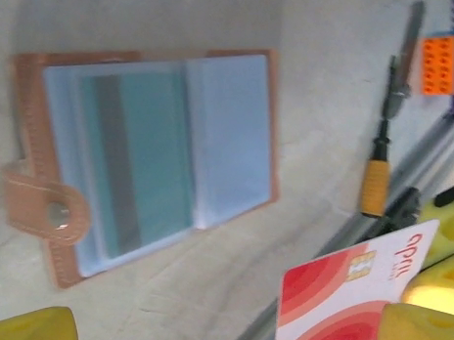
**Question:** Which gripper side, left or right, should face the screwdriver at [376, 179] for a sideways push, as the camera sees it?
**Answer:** Right

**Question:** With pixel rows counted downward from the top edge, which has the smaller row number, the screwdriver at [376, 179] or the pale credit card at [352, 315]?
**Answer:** The screwdriver

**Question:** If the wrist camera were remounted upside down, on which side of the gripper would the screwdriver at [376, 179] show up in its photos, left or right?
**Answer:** Left

